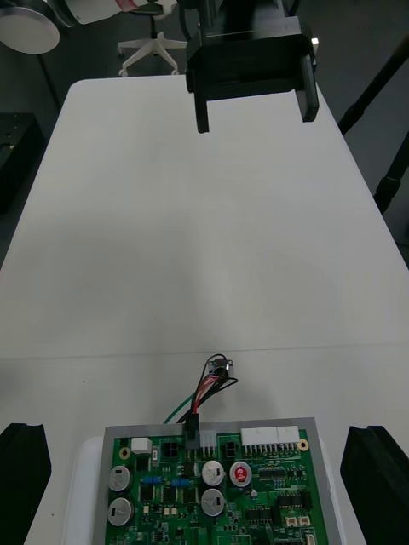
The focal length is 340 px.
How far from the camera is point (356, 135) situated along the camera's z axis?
215.1 cm

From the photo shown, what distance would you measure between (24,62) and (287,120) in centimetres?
279.3

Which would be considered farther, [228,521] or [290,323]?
[290,323]

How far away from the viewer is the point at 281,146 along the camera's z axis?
78.6 centimetres

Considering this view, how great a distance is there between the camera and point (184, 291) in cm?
56.2

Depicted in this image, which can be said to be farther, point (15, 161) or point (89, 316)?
point (15, 161)

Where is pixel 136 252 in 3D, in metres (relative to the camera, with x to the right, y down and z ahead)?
(-0.115, -0.038, 0.613)

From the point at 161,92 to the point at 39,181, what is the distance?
1.480 ft

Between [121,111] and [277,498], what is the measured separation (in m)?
0.92

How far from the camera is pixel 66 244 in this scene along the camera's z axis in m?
0.63

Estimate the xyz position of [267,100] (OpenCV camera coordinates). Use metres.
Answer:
(0.186, -0.474, 0.909)

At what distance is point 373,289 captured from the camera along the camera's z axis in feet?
1.83

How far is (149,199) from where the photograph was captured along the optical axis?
0.69 m

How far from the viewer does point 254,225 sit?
64.5 cm

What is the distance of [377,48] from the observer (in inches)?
108.61

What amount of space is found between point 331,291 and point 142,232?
35.5 cm

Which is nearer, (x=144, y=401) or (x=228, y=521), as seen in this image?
(x=228, y=521)

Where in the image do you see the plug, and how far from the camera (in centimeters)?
[193, 430], 28.6 centimeters
